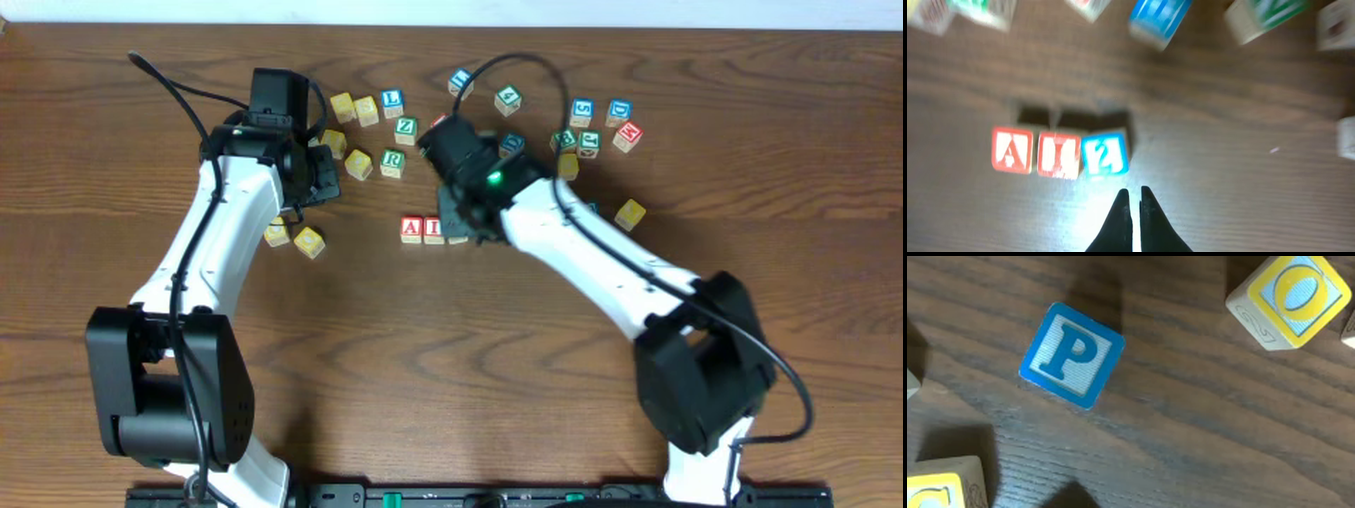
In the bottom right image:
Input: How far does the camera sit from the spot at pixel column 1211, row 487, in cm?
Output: ~19.9 cm
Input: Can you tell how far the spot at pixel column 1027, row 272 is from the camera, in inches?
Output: ~7.5 in
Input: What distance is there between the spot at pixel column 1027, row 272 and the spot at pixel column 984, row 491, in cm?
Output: ~9.6 cm
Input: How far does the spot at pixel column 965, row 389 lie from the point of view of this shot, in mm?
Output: ~190 mm
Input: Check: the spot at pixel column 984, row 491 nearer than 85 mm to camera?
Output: no
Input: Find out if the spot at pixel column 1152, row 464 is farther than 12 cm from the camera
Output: yes
